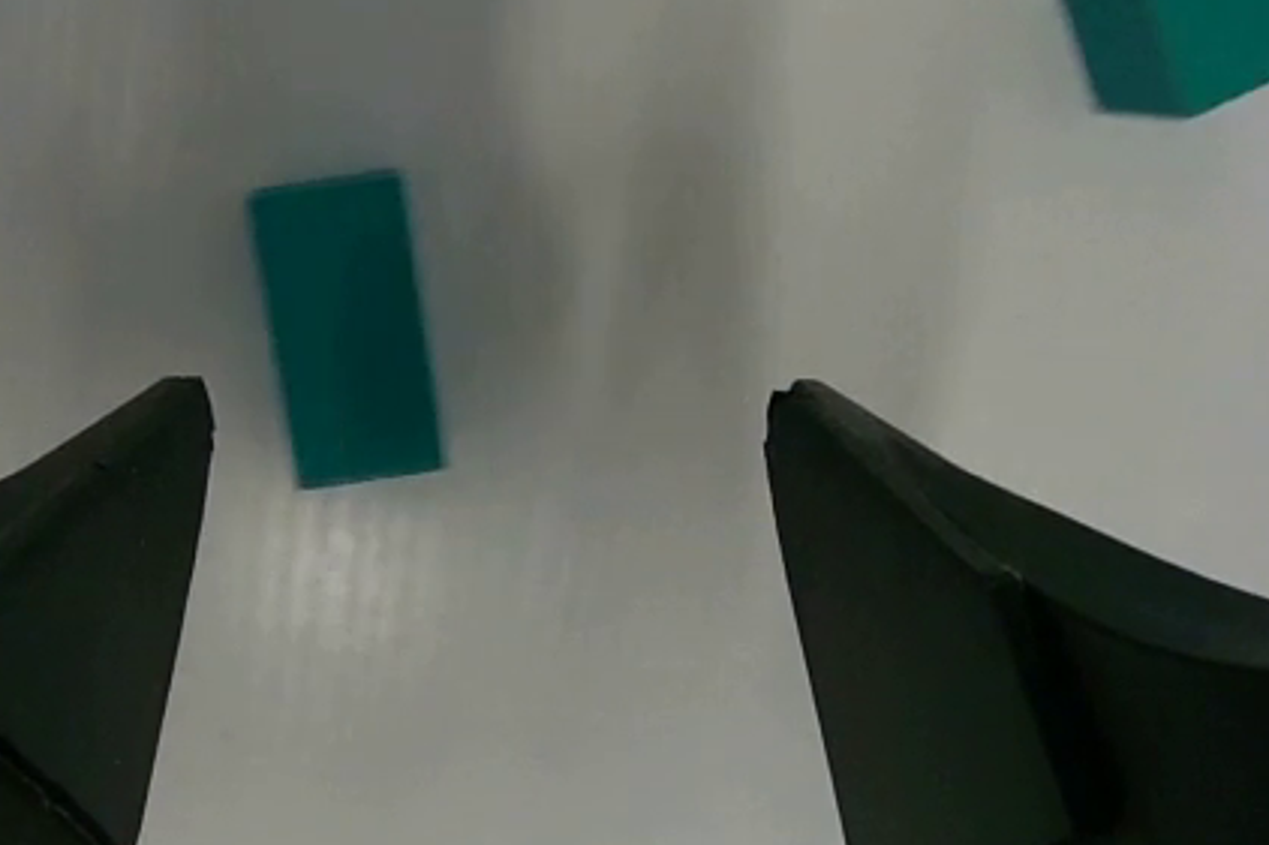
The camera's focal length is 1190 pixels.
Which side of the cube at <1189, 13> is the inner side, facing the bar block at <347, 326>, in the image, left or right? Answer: left
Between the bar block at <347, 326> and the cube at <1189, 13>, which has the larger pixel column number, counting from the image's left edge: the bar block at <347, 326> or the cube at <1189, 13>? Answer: the cube
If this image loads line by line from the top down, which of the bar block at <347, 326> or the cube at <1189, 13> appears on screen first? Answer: the cube
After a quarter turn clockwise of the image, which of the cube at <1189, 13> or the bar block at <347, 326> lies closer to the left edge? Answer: the bar block
